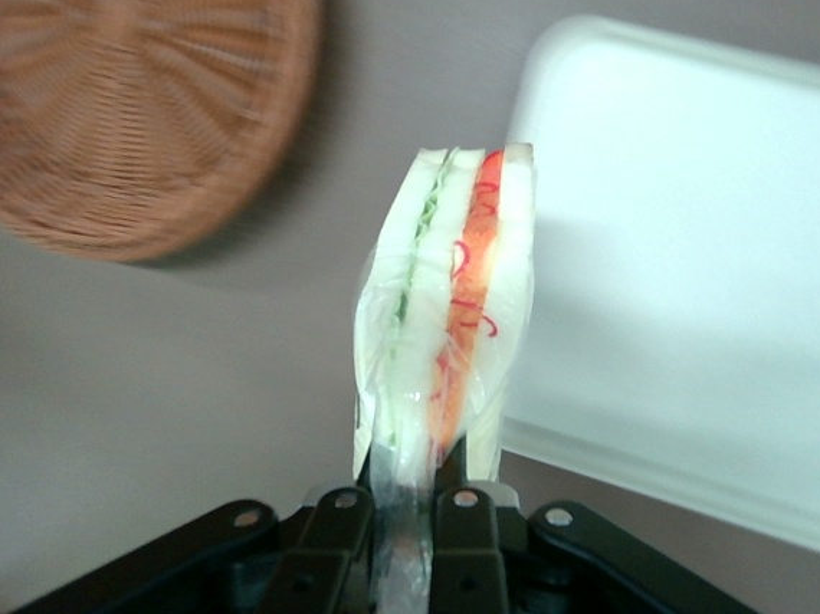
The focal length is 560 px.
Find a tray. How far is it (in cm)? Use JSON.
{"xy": [720, 285], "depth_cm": 32.7}
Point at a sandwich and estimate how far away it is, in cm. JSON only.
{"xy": [449, 314], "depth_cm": 13.9}
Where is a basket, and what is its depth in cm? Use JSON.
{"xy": [146, 84], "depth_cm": 35.6}
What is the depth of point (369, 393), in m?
0.133
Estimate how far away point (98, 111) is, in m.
0.366
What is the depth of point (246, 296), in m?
0.385
